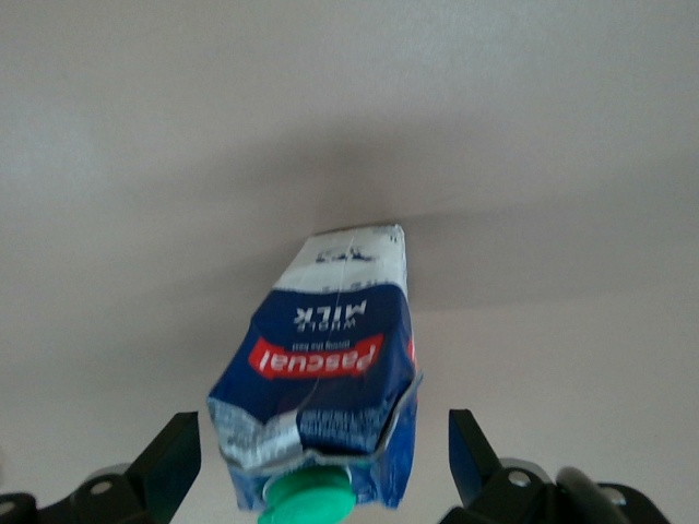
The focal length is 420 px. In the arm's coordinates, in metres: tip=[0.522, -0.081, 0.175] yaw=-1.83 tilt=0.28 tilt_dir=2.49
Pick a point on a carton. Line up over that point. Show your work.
Carton: at (328, 360)
Spot straight below the gripper: (324, 417)
Gap right in the picture ≈ 0.001 m
Gap up in the picture ≈ 0.019 m
Picture right, in the arm's axes = (cos(yaw), sin(yaw)) = (cos(-1.83), sin(-1.83)) = (-0.256, -0.967)
Picture up, in the arm's axes = (-sin(yaw), cos(yaw)) = (0.967, -0.256)
Move = gap right · picture right + gap up · picture up = 0.001 · (-0.256, -0.967) + 0.019 · (0.967, -0.256) = (0.018, -0.006) m
New position = tip + move = (0.522, -0.081) + (0.018, -0.006) = (0.540, -0.087) m
Length of the move = √(0.018² + (-0.006)²) = 0.019 m
Already lined up (within 0.02 m)? 0.019 < 0.02, so yes
